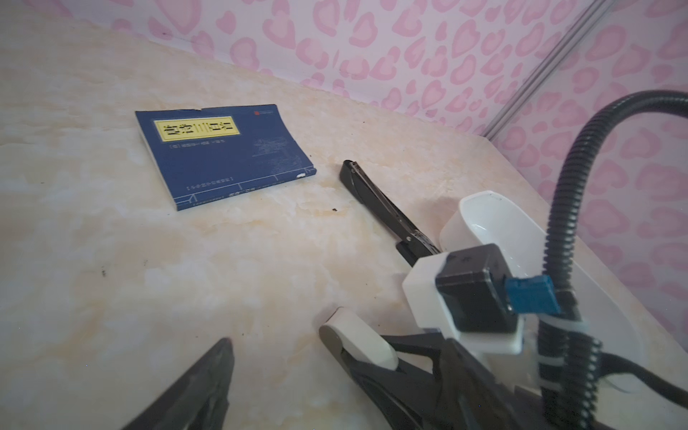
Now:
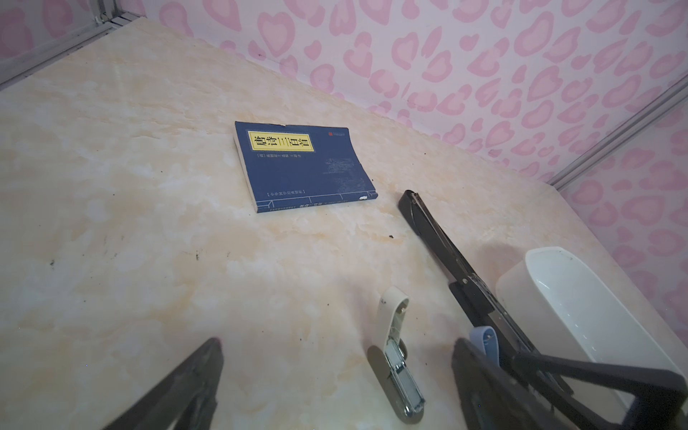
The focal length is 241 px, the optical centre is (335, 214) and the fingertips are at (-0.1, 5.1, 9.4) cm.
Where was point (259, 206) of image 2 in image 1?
[179, 203]
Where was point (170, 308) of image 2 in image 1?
[73, 338]
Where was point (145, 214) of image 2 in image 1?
[26, 236]
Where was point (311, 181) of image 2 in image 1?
[239, 166]
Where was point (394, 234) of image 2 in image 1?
[338, 207]
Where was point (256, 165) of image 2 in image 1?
[169, 158]
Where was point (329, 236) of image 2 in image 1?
[266, 221]
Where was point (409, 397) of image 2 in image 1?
[363, 360]
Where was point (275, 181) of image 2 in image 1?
[195, 172]
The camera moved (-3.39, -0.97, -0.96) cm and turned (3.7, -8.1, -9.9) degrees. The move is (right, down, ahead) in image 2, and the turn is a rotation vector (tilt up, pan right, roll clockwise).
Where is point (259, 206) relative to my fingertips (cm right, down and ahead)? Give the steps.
Same point in image 1: (179, 203)
Lens distortion: small
With the camera's turn undone = (179, 203) rotated by (-3.7, 8.1, 9.9) degrees = (226, 197)
Parallax in x = 226 - 259 = -33 px
Pixels from centre = 226 - 335 = -109 px
Depth = (focal length · move right - pixels from centre · move ahead) / parallax = (241 · (-3.39) - (-109) · (-0.96)) / (-33) = (-816.99 - 104.64) / (-33) = -921.63 / (-33) = 27.9 cm
Right of the camera ≈ -8.7 cm
Down from the camera ≈ -0.8 cm
From the fingertips = (right, down, depth) - fingertips = (-8.7, -0.8, 27.9) - (-0.1, 5.1, 9.4) = (-8.6, -5.9, 18.5) cm
Would closing now pinch that exact spot? no
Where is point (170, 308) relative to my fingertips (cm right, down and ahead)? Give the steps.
Same point in image 1: (73, 338)
Lens distortion: small
With the camera's turn undone = (73, 338) rotated by (-3.7, 8.1, 9.9) degrees = (116, 300)
Parallax in x = 116 - 170 = -54 px
Pixels from centre = 116 - 335 = -219 px
Depth = (focal length · move right - pixels from centre · move ahead) / parallax = (241 · (-3.39) - (-219) · (-0.96)) / (-54) = (-816.99 - 210.24) / (-54) = -1027.23 / (-54) = 19.0 cm
Right of the camera ≈ -12.9 cm
Down from the camera ≈ 7.0 cm
From the fingertips = (right, down, depth) - fingertips = (-12.9, 7.0, 19.0) - (-0.1, 5.1, 9.4) = (-12.8, 1.9, 9.6) cm
Would closing now pinch that exact spot? no
